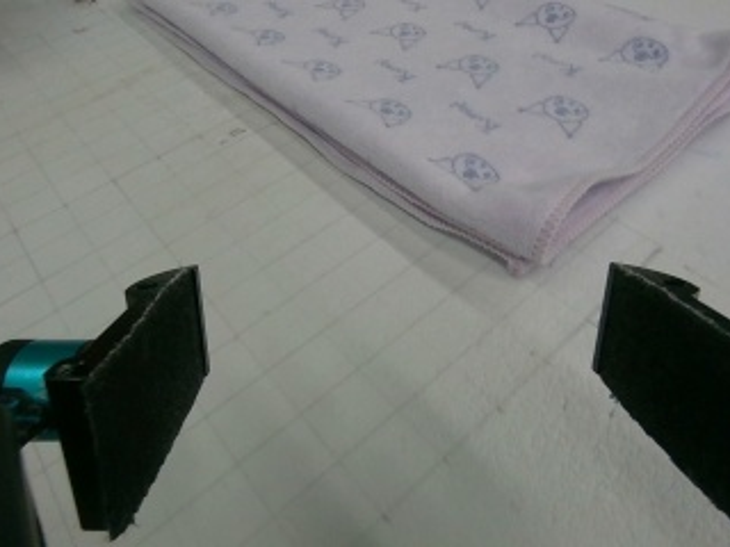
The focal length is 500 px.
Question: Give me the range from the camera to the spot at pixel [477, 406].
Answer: 15.5 centimeters

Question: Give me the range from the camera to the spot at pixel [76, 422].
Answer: 6.2 centimeters

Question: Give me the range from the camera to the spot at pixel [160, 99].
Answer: 27.5 centimeters

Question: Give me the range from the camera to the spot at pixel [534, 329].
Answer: 17.1 centimeters

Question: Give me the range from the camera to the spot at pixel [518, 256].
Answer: 18.6 centimeters

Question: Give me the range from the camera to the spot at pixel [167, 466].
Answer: 15.1 centimeters

